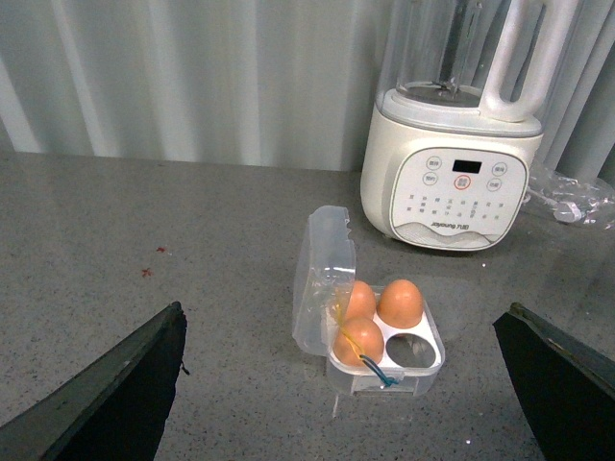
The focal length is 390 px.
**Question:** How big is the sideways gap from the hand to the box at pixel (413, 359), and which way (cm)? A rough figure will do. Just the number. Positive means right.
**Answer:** 8

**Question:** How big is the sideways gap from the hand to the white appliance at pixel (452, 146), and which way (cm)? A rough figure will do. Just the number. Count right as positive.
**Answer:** 15

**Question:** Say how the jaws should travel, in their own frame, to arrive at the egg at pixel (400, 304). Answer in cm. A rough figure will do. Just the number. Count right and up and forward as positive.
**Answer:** [7, -16, 19]

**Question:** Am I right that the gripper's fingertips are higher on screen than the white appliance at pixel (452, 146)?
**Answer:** No.

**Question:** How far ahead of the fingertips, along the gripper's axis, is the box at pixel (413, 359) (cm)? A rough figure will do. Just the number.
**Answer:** 15

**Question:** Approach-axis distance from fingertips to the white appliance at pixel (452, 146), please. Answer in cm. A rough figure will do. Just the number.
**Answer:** 33

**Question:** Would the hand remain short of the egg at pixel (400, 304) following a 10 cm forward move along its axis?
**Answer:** Yes.

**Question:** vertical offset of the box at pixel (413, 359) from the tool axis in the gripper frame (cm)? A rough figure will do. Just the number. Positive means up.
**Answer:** -18

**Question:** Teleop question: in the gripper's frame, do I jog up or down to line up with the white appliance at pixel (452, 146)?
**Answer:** down

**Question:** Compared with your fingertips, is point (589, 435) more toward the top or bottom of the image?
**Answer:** Bottom.

